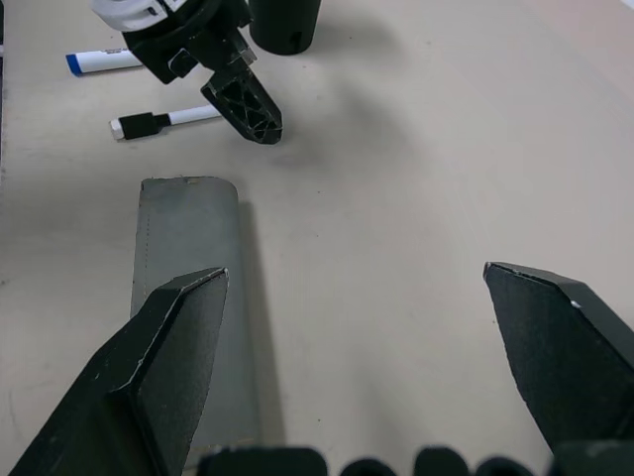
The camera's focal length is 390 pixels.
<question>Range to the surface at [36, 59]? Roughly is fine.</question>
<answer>Maybe 29 centimetres.</answer>
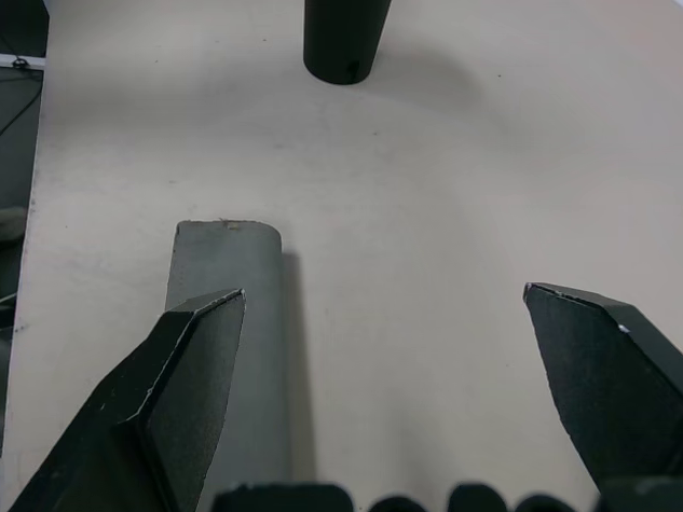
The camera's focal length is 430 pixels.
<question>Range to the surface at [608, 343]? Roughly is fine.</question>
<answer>Maybe 7 centimetres.</answer>
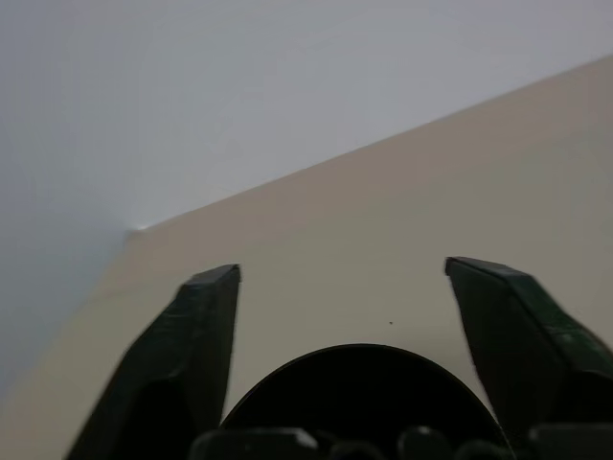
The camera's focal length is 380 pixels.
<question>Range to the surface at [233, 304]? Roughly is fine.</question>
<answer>Maybe 9 centimetres.</answer>
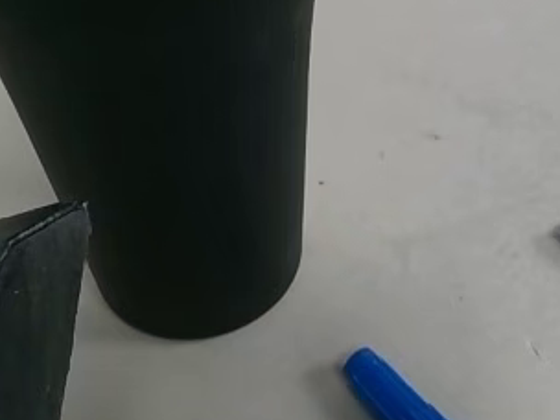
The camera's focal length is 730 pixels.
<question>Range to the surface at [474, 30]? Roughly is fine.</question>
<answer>Maybe 27 centimetres.</answer>
